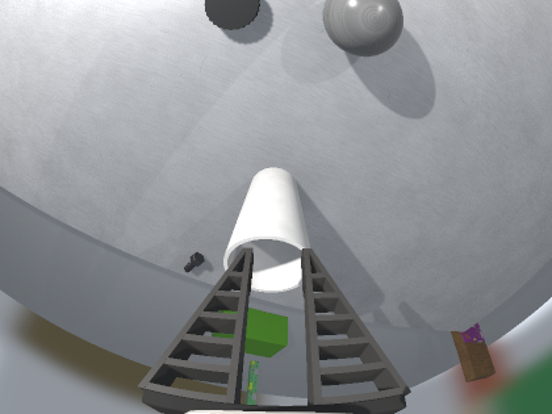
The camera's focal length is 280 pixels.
side-to-side offset of the cup from fingertips
Answer:
left 0.004 m
If the hand keeps moving straight where it points, how far until the fingertips are level with the cup?
a: 0.085 m
b: 0.385 m
c: 0.040 m
d: 0.181 m
Answer:
c
Suppose you drive the end effector forward by 0.1 m. Would you still come up short of the ball?
a: No
b: Yes
Answer:
a
